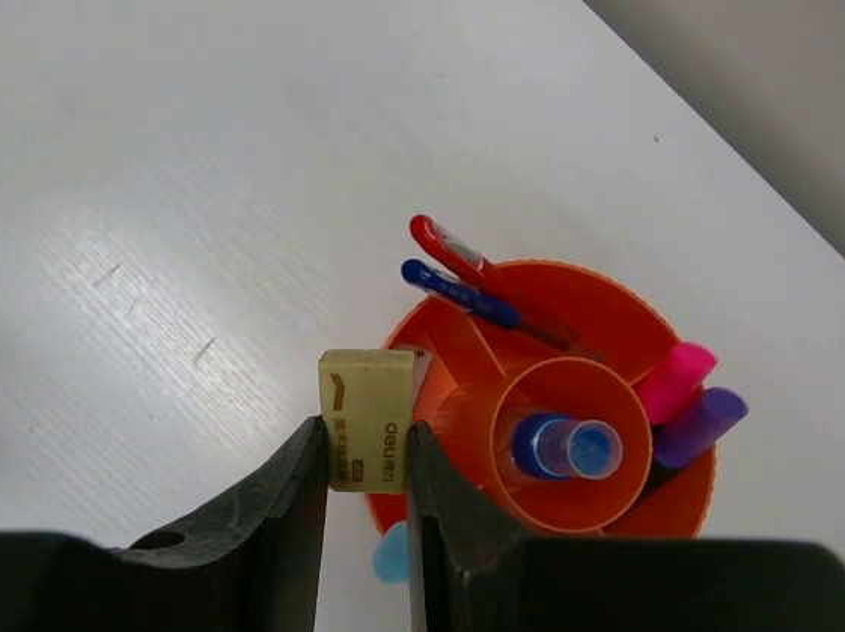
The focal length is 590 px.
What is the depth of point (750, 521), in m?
0.344
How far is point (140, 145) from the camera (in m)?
0.320
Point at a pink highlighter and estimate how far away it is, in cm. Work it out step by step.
Position in the image: (672, 382)
Endpoints: (657, 365), (692, 398)
Size in pixels = sqrt((692 - 657)^2 + (398 - 365)^2) = 48 px
Physical size: about 1.9 cm
Depth = focal length * physical size / size in pixels = 590 * 1.9 / 48 = 23.4 cm
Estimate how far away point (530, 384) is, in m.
0.218
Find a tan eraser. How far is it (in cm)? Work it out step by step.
Position in the image: (365, 384)
Endpoints: (362, 490), (366, 351)
Size in pixels = sqrt((366 - 362)^2 + (490 - 351)^2) = 139 px
Physical size: about 3.3 cm
Depth = focal length * physical size / size in pixels = 590 * 3.3 / 139 = 14.0 cm
